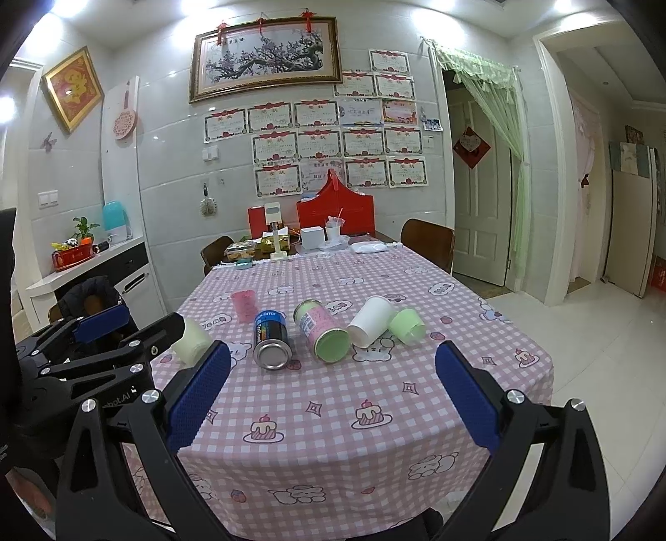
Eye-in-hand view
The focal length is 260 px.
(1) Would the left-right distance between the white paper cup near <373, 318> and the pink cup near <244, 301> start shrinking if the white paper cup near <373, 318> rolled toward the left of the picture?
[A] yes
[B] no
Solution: [A]
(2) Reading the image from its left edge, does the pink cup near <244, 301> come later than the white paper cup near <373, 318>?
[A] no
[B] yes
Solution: [A]
